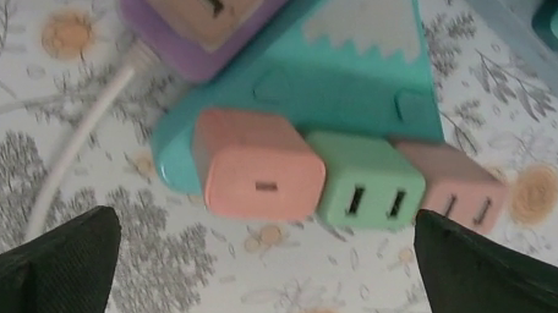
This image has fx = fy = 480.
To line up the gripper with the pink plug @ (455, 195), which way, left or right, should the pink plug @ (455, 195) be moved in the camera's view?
left

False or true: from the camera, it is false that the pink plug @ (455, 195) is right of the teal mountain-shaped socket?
false

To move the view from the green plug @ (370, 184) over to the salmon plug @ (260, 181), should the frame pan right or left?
left

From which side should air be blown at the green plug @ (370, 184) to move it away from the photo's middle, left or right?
left

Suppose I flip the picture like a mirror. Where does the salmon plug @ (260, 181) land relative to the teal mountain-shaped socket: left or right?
right

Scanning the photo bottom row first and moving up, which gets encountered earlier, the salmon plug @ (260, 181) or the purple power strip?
the salmon plug

